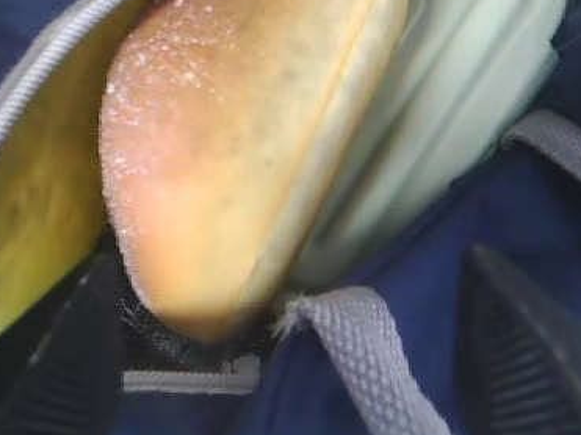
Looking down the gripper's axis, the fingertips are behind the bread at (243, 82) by 7 cm.
